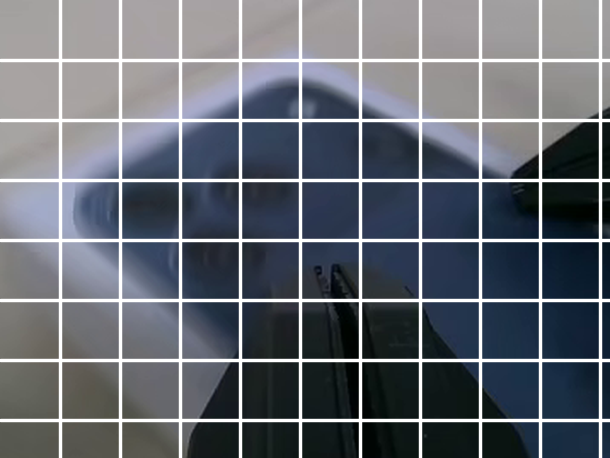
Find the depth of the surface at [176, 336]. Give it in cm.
11.2cm
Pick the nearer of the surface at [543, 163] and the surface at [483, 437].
The surface at [483, 437]
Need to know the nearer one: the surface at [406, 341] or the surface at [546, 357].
The surface at [406, 341]
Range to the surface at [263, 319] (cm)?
8.1cm
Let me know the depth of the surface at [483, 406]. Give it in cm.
6.7cm
